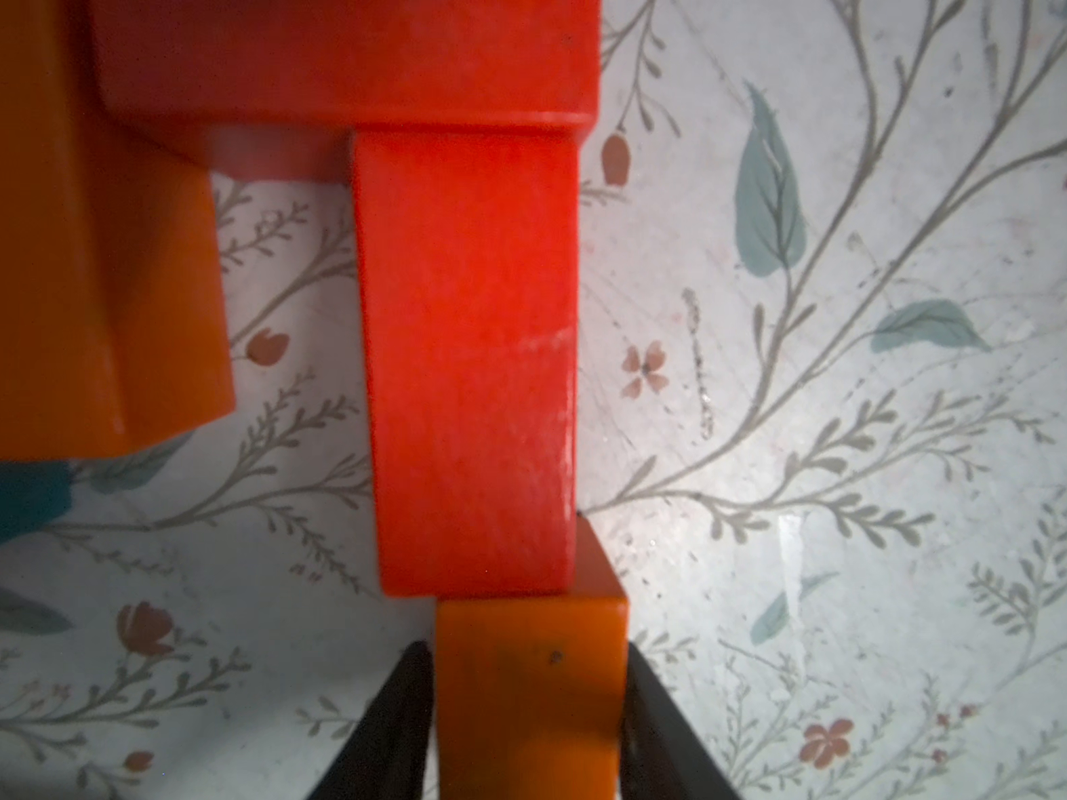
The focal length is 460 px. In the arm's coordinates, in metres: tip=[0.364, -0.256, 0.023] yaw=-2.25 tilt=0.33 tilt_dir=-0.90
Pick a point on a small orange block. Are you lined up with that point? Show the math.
Small orange block: pixel (530, 705)
Going straight down, the gripper lands at: (518, 663)
Error right in the image: about 0.000 m
Error up in the image: about 0.011 m (as if seen from straight overhead; perspective puts the point's pixel below the landing spot)
Image right, in the arm's axes = (cos(yaw), sin(yaw)) = (cos(-2.25), sin(-2.25)) = (-0.628, -0.778)
Image up, in the arm's axes = (-sin(yaw), cos(yaw)) = (0.778, -0.628)
Move = error right * image right + error up * image up = 0.000 * (-0.628, -0.778) + 0.011 * (0.778, -0.628) = (0.009, -0.007) m
Goal = tip + move = (0.364, -0.256) + (0.009, -0.007) = (0.373, -0.263) m
Distance to move = sqrt(0.009^2 + (-0.007)^2) = 0.011 m
Lined up (within 0.02 m)? 0.011 < 0.02, so yes
